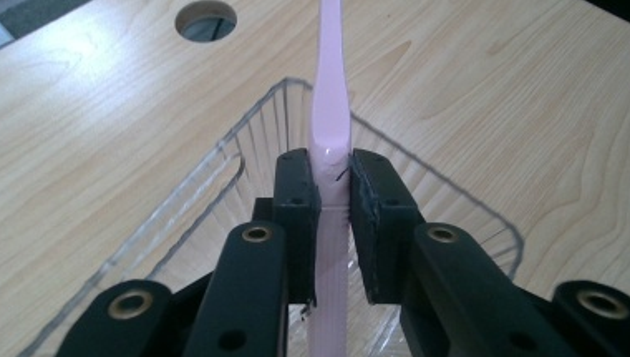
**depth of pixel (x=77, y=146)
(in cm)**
23.1 centimetres

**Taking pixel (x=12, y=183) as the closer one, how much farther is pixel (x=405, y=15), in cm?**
8.5 centimetres

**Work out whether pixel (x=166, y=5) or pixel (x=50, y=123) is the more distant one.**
pixel (x=166, y=5)

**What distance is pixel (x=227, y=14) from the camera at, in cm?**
30.1 centimetres

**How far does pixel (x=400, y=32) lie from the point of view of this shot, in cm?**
29.4 centimetres

